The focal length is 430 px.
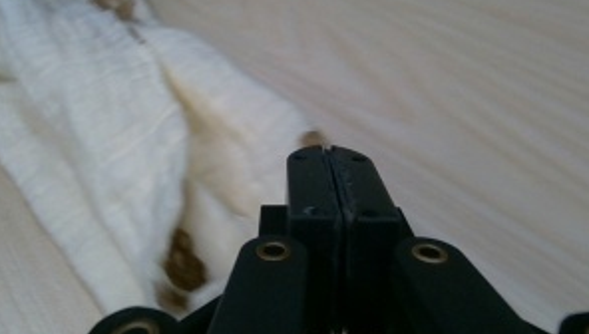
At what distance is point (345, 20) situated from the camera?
215 millimetres

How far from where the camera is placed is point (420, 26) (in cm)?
20.9

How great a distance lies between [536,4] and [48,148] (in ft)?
0.780

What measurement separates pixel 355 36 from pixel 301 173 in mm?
133

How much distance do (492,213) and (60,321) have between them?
0.498ft

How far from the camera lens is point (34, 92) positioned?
17.0cm

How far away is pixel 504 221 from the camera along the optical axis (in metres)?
0.152

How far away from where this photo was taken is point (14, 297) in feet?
0.488

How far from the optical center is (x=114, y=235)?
0.487 feet

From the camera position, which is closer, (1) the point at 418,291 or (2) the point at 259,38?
(1) the point at 418,291

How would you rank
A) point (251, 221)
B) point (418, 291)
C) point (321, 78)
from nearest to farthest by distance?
point (418, 291) → point (251, 221) → point (321, 78)

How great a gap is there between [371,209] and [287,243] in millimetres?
17

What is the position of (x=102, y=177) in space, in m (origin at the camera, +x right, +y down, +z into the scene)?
(-0.068, 0.004, 0.151)

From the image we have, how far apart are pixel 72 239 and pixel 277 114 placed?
89 mm

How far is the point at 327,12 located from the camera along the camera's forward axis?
0.219 m

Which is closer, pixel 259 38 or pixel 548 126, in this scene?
pixel 548 126

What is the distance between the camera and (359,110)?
0.602 ft

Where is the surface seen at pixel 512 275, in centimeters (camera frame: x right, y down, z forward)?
(7.0, 3.5, 14.2)

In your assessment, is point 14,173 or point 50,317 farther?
point 14,173

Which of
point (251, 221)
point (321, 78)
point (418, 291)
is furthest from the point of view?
point (321, 78)

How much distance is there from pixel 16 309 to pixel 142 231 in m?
0.055

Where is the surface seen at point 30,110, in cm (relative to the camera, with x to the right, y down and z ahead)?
(-12.1, -2.6, 19.3)

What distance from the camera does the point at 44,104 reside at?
16.9 cm
